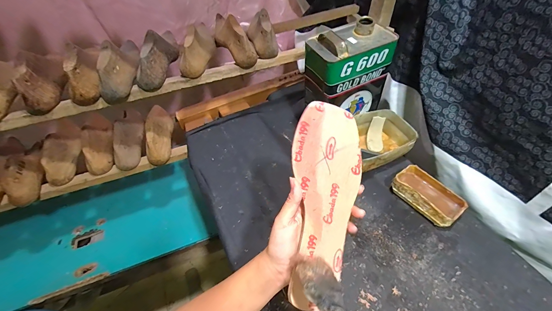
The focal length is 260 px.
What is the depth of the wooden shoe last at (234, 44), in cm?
60.8
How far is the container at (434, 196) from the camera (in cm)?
52.0
